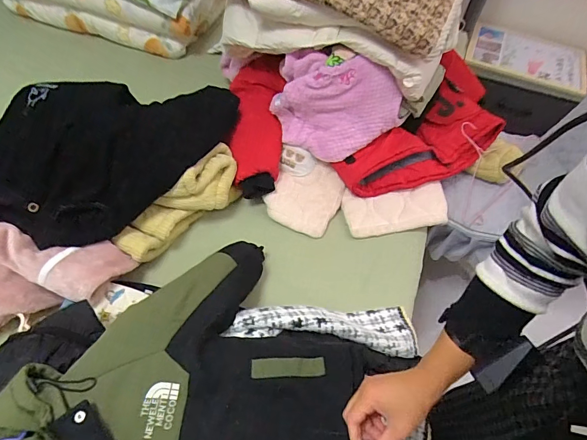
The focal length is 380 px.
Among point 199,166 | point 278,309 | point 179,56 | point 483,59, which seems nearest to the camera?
point 278,309

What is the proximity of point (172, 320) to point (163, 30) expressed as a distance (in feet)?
3.150

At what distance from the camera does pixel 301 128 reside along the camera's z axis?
92.3cm

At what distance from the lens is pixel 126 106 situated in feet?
2.677

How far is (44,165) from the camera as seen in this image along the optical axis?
2.587ft

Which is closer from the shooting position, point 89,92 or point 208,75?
point 89,92

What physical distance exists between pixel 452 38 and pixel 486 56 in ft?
2.507

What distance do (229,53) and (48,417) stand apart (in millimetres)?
913

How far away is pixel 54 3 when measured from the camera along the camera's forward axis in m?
1.230

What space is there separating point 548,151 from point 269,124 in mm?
808

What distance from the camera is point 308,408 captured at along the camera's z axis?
534 mm

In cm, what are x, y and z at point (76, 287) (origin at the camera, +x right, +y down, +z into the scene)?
(-39.5, 12.2, 70.6)

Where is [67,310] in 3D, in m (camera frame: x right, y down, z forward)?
(-0.372, 0.149, 0.639)

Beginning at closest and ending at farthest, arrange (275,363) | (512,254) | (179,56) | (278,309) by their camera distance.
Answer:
(512,254), (275,363), (278,309), (179,56)

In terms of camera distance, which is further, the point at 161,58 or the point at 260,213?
the point at 161,58

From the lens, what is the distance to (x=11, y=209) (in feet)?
2.545

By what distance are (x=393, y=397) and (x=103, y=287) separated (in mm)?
566

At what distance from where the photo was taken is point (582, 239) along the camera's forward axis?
31.9 centimetres

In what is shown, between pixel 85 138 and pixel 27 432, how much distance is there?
21.34 inches

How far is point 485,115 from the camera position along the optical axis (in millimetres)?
1061

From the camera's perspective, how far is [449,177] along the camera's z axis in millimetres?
1038

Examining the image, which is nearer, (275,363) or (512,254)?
(512,254)

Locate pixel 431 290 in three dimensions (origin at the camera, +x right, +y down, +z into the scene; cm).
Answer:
(46.3, 23.5, 128.7)
